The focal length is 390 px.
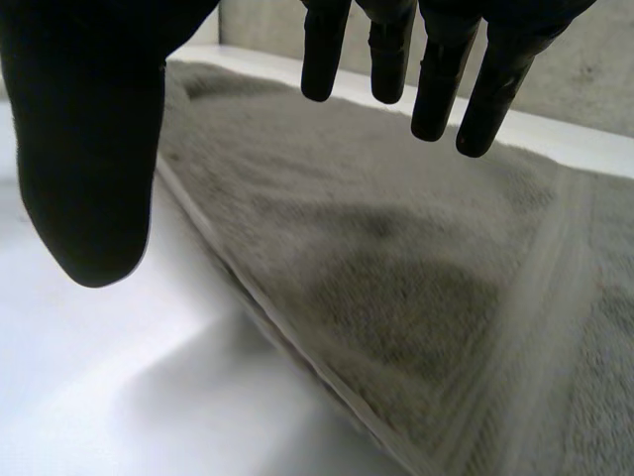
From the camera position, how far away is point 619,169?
18.73 inches

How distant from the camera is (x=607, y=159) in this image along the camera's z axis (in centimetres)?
50.0

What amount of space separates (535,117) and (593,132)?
8.4cm

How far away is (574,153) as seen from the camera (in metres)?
0.510

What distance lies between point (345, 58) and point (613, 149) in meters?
0.493

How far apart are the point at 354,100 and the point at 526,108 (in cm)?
28.7

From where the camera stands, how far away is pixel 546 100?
615mm

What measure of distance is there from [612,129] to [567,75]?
0.105 m

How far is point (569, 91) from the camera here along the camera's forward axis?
59.4 cm

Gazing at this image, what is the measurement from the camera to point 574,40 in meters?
0.568

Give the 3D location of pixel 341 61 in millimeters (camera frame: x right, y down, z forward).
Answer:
(56, -352, 793)

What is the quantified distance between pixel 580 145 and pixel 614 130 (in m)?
0.099

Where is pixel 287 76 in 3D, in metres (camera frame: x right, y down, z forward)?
(-0.047, -0.286, 0.705)

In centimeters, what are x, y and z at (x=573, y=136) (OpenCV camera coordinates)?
(37.4, -14.2, 55.8)

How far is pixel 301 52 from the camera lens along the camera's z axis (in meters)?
0.842

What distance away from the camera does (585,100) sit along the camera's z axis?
0.586 meters

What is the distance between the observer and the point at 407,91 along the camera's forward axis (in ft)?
2.255
